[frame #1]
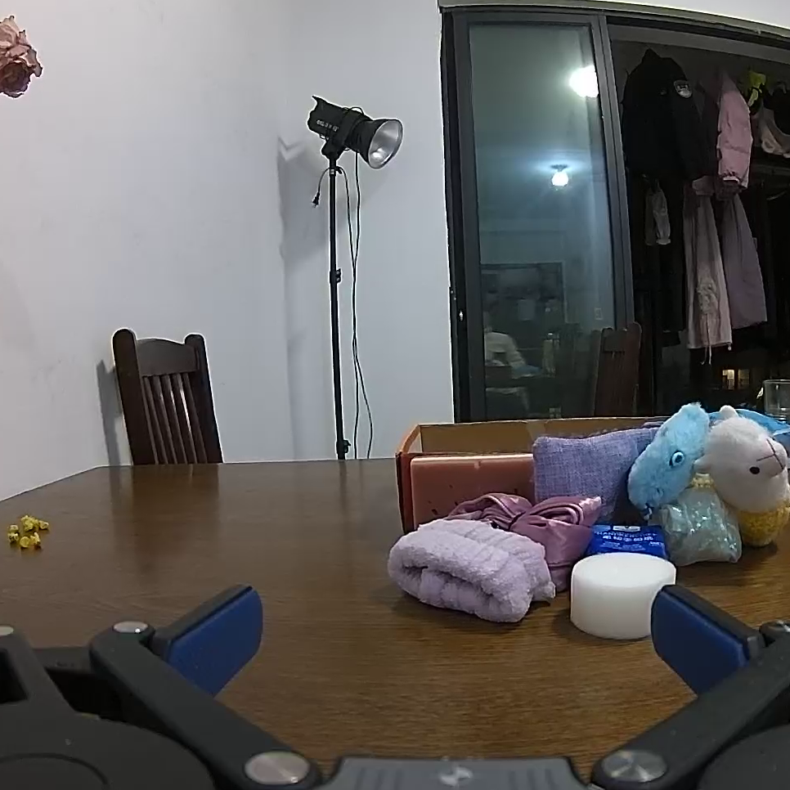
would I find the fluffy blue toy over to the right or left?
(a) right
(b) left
(a)
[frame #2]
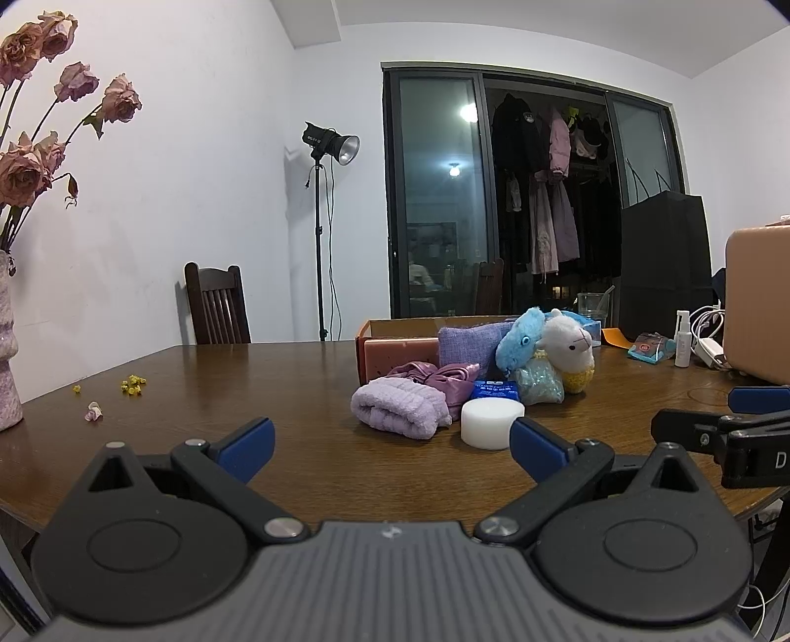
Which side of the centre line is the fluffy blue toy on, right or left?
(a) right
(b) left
(a)
